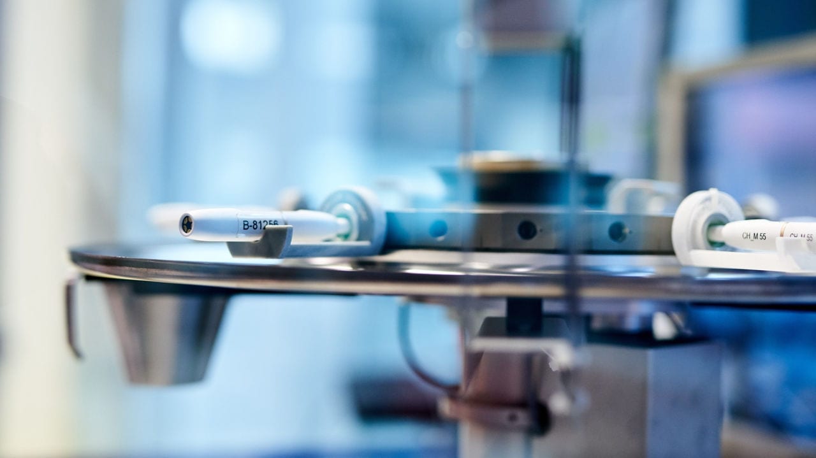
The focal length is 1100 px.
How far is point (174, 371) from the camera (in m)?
0.619
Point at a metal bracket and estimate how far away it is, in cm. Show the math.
Pixel: (497, 415)
Edges: (439, 407), (549, 422)
Size in the image = √((549 − 439)² + (422 − 407)²) = 111 px
Physical size ≈ 5.9 cm
Depth = focal length × physical size ÷ size in the image = 1100 × 5.9 ÷ 111 = 58.5 cm
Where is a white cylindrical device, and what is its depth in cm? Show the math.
Pixel: (257, 223)
Edges: (178, 223), (349, 225)
Size in the image = √((349 − 178)² + (225 − 223)²) = 171 px
Physical size ≈ 7.5 cm
Depth = focal length × physical size ÷ size in the image = 1100 × 7.5 ÷ 171 = 48.2 cm
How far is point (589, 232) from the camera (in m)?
0.526
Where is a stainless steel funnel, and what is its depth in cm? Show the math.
Pixel: (165, 329)
Edges: (108, 300), (210, 350)
Size in the image = √((210 − 108)² + (350 − 300)²) = 114 px
Physical size ≈ 6.4 cm
Depth = focal length × physical size ÷ size in the image = 1100 × 6.4 ÷ 114 = 61.8 cm
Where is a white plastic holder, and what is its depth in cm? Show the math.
Pixel: (338, 207)
Edges: (232, 254), (385, 215)
Size in the image = √((385 − 232)² + (254 − 215)²) = 158 px
Physical size ≈ 7.8 cm
Depth = focal length × physical size ÷ size in the image = 1100 × 7.8 ÷ 158 = 54.3 cm
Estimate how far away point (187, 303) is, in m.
0.606
